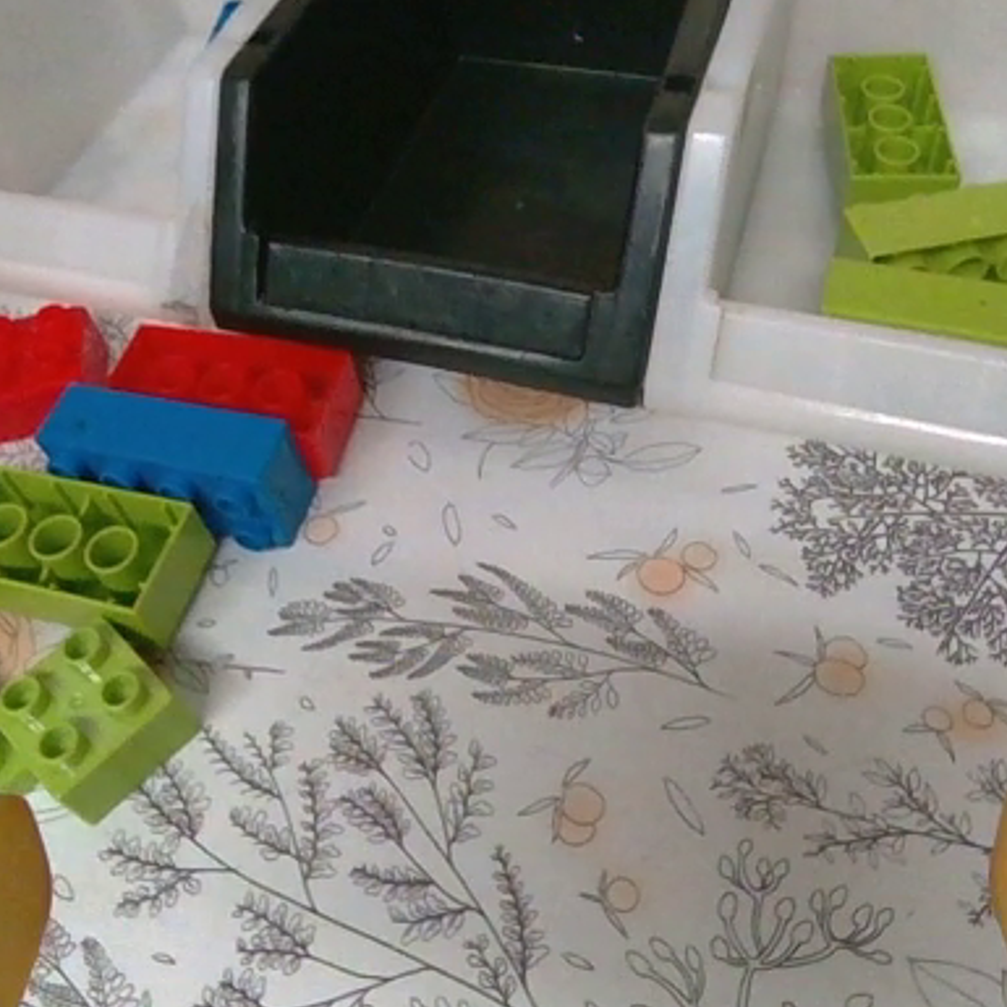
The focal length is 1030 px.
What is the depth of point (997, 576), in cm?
24.6
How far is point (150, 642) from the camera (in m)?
0.244
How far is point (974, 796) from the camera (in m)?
0.216
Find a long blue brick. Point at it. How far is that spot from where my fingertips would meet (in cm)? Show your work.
Where the fingertips would meet: at (520, 843), depth ≈ 9.3 cm
Long blue brick: at (234, 466), depth ≈ 24.6 cm
Forward = object depth - fingertip depth = 24.6 - 9.3 = 15.3 cm
Right of the fingertips ≈ -6.7 cm
Down from the fingertips ≈ -3.3 cm
Straight-line distance = √(forward² + right² + down²) = √(15.3² + (-6.7)² + (-3.3)²) = 17.0 cm
